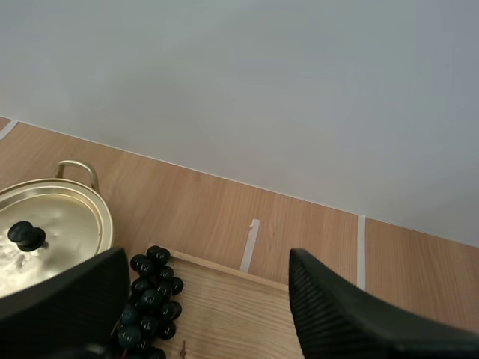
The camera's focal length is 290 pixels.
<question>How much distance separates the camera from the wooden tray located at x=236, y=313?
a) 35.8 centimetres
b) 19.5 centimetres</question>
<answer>a</answer>
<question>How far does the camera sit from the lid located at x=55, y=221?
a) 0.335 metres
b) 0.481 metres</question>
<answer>a</answer>
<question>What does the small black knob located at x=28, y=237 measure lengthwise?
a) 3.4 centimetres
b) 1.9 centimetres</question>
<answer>a</answer>
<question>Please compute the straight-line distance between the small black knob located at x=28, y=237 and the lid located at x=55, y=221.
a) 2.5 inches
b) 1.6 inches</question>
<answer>b</answer>
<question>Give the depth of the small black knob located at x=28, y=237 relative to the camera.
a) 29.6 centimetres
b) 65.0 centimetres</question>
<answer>a</answer>
